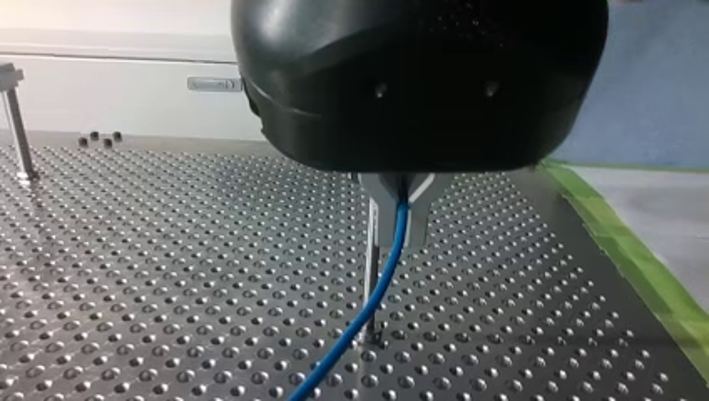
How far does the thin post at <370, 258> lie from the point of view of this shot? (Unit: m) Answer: about 0.291 meters
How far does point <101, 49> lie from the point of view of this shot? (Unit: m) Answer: about 1.068 meters
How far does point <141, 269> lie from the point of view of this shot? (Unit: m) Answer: about 0.371 meters
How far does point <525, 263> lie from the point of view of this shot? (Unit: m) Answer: about 0.410 meters
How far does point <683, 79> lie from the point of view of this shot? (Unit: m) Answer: about 0.883 meters
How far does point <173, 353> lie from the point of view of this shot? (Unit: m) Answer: about 0.293 meters
